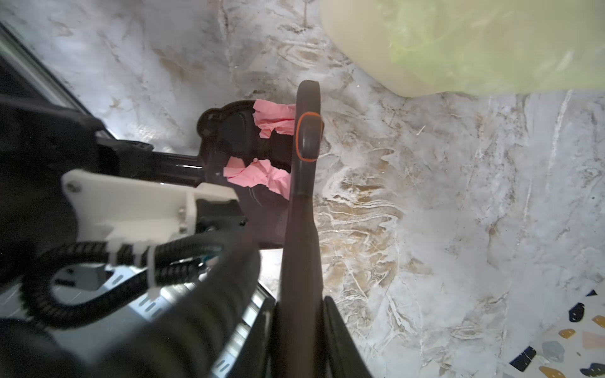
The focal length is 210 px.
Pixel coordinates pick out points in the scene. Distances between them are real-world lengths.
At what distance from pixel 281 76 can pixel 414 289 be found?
369 millimetres

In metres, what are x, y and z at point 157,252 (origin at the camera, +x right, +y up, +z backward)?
(-0.068, -0.030, -0.103)

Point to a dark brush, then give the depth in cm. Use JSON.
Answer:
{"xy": [306, 137], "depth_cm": 13.8}

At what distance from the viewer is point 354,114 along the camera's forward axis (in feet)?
0.930

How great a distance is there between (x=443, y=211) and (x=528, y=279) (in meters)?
0.236

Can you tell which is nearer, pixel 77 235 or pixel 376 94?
pixel 77 235

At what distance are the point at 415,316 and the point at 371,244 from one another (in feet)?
0.517

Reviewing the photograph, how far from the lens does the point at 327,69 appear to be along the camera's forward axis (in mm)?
268

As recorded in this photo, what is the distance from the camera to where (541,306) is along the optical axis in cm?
40.7

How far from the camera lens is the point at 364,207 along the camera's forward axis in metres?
0.311

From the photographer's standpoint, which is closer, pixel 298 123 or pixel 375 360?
pixel 298 123

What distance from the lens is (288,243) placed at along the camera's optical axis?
11.4cm

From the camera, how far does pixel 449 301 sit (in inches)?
14.52

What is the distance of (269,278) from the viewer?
309 mm

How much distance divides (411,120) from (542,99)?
21.9 centimetres

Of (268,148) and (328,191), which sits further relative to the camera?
(328,191)

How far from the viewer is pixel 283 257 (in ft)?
0.351

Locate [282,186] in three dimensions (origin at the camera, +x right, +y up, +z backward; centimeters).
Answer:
(-1.8, 0.1, -24.3)
